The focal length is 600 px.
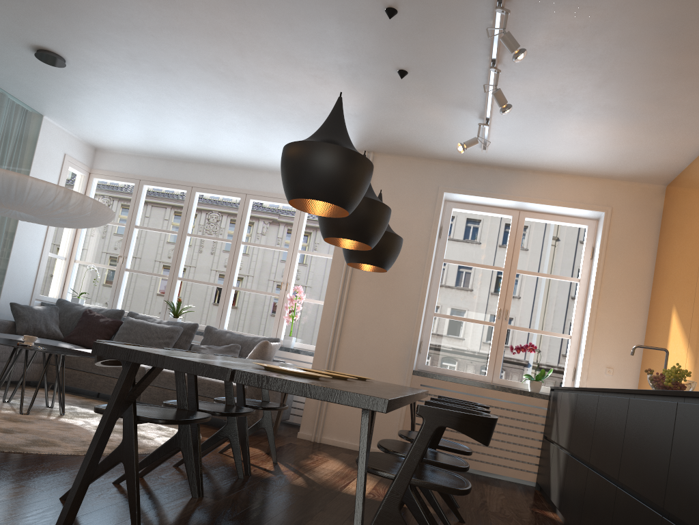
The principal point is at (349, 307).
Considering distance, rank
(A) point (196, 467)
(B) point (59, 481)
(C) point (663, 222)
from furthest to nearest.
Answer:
(C) point (663, 222) > (A) point (196, 467) > (B) point (59, 481)

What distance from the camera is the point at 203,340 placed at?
20.4 ft

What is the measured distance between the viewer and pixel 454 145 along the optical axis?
525 centimetres

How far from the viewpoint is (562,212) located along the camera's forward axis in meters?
5.59

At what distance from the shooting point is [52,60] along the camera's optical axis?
496 centimetres

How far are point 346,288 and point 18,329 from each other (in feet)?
10.9

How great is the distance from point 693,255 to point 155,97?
461 centimetres

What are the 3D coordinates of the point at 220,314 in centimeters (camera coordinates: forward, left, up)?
(690, 147, -7)

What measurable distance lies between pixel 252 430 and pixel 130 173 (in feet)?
14.7

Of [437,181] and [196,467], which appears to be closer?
[196,467]

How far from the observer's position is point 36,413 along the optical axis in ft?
14.1

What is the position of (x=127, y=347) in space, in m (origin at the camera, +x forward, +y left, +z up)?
(2.19, 0.80, -0.14)

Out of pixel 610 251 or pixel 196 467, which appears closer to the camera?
pixel 196 467

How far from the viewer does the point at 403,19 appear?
3.52m

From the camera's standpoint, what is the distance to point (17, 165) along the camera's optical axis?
20.7ft

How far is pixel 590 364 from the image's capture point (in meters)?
5.23

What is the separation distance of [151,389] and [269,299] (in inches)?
2279

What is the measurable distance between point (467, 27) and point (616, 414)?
229cm

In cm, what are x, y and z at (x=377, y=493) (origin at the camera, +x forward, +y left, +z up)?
(378, -17, -116)

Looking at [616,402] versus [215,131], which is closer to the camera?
[616,402]

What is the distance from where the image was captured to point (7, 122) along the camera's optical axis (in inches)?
239

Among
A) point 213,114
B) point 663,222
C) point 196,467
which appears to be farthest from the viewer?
point 213,114

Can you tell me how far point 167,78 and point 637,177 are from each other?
406cm
